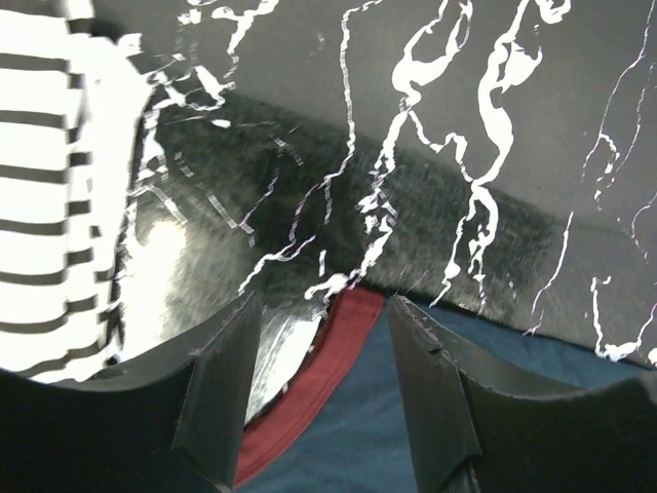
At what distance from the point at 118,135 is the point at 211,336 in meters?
0.105

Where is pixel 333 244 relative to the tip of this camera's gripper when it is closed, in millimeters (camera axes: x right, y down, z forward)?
(3, -22, 34)

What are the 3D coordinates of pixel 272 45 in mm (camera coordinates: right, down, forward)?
(-24, -84, 163)

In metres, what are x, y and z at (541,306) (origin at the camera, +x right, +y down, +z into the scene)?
(0.109, 0.029, 0.205)

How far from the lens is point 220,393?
0.311ft

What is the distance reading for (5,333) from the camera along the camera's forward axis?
0.144 metres

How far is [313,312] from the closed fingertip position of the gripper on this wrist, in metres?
0.040

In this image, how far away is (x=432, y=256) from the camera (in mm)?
191

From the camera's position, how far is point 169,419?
0.066m

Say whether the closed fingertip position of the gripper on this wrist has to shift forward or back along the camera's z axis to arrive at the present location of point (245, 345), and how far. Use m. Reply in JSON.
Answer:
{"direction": "back", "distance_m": 0.028}

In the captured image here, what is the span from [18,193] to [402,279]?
15.6cm

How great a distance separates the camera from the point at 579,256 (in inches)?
7.98

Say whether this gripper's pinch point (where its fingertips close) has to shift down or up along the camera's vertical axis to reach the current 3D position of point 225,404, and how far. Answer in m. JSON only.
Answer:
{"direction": "down", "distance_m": 0.019}

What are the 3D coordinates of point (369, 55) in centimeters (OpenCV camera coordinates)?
(1.7, -8.2, 16.9)

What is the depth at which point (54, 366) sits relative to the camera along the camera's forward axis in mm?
154

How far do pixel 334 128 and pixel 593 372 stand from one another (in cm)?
18.8

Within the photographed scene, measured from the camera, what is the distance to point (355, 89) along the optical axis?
17.1cm

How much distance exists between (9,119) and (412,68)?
0.501ft

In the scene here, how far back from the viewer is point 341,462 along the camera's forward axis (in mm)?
206

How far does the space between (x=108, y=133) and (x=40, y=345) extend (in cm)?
8.5

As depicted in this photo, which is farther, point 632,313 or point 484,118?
point 632,313

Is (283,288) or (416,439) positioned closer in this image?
(416,439)

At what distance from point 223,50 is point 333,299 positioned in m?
0.116

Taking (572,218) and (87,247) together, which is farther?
(572,218)

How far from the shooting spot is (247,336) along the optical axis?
12.3cm

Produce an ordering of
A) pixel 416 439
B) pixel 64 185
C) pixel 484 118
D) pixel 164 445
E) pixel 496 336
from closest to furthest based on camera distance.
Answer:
1. pixel 164 445
2. pixel 416 439
3. pixel 64 185
4. pixel 484 118
5. pixel 496 336

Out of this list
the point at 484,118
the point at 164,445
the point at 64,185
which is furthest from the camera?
the point at 484,118
